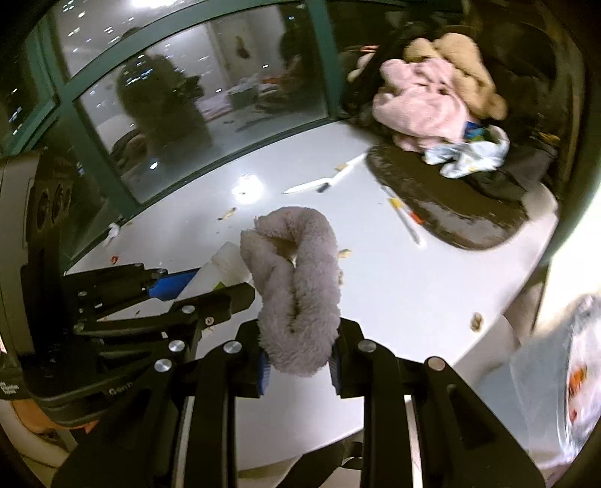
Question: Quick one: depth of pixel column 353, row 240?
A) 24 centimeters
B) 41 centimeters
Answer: B) 41 centimeters

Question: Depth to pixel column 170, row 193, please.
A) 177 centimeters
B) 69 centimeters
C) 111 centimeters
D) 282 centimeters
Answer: B) 69 centimeters

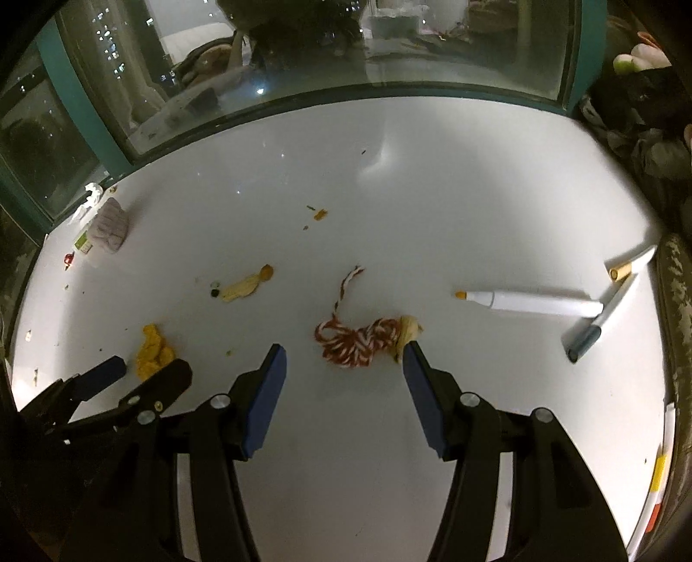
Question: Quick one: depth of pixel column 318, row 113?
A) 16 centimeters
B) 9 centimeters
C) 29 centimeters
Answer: C) 29 centimeters

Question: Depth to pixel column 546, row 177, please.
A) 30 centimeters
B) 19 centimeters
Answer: B) 19 centimeters

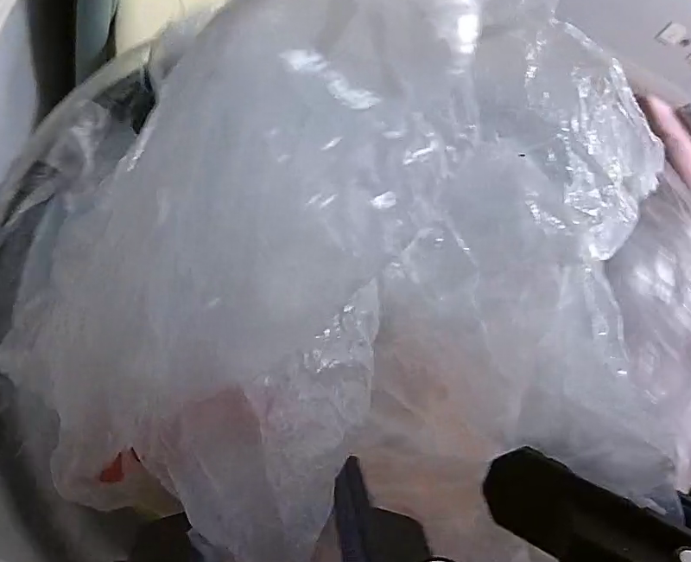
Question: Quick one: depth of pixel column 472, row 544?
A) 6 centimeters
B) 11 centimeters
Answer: B) 11 centimeters

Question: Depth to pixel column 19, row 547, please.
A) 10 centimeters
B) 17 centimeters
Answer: A) 10 centimeters

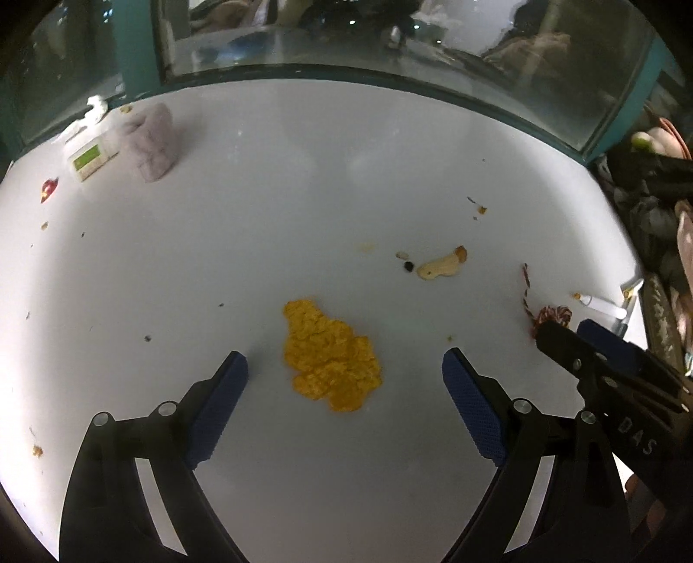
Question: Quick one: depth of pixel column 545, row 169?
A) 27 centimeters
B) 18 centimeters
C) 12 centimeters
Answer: A) 27 centimeters

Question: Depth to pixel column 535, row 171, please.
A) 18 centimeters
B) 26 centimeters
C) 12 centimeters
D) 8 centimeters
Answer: B) 26 centimeters

